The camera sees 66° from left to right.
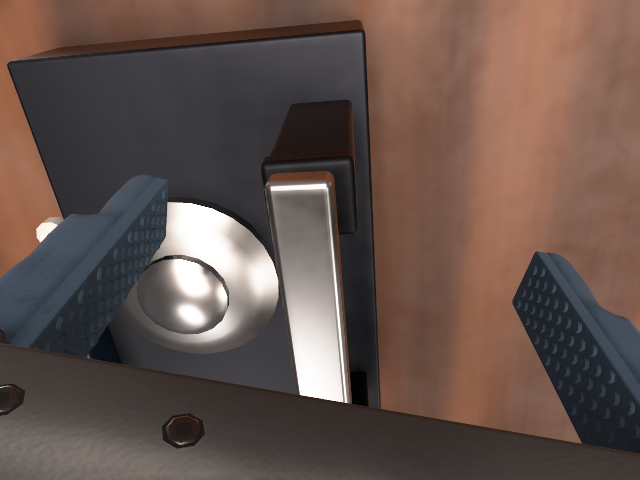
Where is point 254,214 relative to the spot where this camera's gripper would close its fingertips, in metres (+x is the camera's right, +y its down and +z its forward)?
(-0.040, -0.013, 0.082)

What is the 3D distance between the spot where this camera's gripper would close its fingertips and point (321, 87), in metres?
0.084

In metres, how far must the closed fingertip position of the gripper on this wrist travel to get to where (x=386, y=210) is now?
0.132

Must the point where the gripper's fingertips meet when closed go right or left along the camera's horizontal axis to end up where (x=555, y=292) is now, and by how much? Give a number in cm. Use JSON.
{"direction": "right", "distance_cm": 5.5}

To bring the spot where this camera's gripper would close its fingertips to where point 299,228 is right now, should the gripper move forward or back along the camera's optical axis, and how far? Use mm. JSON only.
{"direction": "back", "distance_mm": 35}

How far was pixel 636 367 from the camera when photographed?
0.349 ft

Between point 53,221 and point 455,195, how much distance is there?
206 millimetres

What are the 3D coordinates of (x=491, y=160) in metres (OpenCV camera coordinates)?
(0.091, -0.042, 0.264)

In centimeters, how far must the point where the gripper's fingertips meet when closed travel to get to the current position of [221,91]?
9.8

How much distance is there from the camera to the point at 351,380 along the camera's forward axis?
10.69 inches

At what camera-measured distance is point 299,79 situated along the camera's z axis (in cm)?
20.4

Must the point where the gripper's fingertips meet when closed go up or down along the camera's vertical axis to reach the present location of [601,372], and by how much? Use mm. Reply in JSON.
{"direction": "down", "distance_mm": 28}

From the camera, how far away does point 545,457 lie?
64mm

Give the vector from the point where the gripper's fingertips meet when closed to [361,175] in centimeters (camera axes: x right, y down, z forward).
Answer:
(1.0, -3.0, 7.1)

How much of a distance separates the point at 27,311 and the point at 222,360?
201mm

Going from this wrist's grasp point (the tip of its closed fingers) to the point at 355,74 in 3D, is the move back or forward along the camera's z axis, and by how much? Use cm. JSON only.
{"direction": "forward", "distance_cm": 5.0}

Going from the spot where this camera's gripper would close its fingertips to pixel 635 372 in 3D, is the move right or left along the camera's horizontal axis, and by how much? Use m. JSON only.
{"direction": "right", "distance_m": 0.058}

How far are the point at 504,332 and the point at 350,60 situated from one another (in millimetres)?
205

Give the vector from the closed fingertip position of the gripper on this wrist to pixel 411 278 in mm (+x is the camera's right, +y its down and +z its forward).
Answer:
(47, 22, 149)

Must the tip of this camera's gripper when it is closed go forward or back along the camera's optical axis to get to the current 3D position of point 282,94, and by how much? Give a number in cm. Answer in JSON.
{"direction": "forward", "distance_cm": 5.5}
